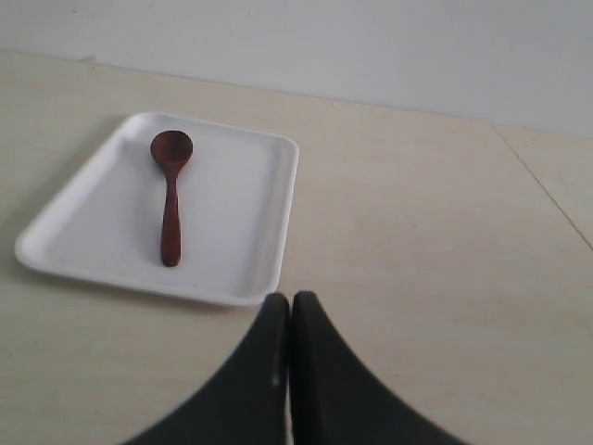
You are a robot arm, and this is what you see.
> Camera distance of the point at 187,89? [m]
About 0.629 m.
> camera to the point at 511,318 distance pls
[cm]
About 37.6 cm.
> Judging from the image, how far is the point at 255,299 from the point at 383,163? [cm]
About 28.0 cm.
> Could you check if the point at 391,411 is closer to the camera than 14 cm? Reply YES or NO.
YES.
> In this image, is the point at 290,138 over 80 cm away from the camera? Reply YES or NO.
NO.
